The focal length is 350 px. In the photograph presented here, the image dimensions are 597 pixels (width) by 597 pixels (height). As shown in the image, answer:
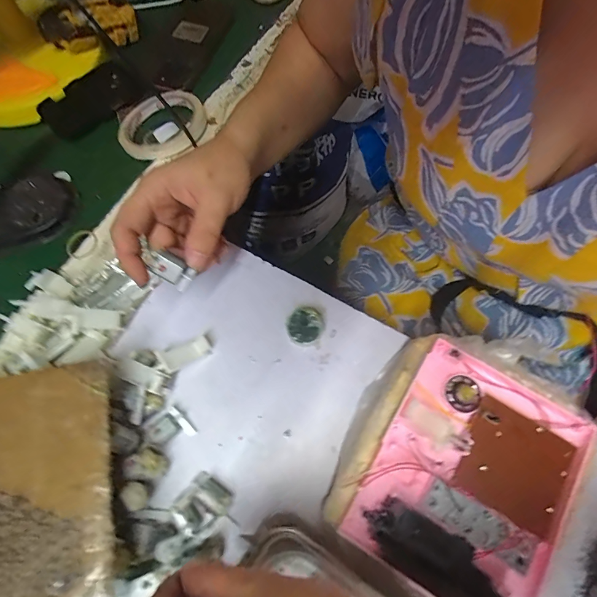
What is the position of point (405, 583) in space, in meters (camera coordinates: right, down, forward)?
(0.071, 0.190, 0.234)

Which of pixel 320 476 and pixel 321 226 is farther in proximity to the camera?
pixel 321 226

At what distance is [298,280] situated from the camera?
34.5 cm

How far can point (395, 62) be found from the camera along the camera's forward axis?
232mm

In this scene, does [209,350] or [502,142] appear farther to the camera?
[209,350]

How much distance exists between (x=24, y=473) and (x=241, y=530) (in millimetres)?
160

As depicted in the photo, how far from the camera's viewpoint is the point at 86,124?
416 millimetres

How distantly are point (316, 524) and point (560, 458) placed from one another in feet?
0.628

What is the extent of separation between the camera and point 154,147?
0.378 metres

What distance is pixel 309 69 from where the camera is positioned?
358mm

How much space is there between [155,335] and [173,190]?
0.478 feet

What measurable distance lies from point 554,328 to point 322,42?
375 millimetres

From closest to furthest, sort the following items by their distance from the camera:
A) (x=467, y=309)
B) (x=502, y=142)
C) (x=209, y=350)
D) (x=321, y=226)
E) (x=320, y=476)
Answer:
(x=502, y=142), (x=320, y=476), (x=209, y=350), (x=467, y=309), (x=321, y=226)

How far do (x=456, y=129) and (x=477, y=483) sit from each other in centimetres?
24.8

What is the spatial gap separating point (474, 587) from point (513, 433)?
106 millimetres

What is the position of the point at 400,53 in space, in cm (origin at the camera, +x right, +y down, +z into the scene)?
(6.6, -15.8, 22.6)

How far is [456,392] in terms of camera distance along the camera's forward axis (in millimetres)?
275

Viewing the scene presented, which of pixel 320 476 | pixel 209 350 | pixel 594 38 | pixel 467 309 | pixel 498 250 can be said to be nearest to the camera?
pixel 594 38

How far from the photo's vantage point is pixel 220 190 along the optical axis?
25.8 cm

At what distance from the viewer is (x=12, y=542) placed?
21.9 cm

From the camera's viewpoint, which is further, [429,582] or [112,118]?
[112,118]

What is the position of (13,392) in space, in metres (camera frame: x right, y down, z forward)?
(-0.206, 0.068, 0.254)

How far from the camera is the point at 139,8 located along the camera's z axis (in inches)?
19.03
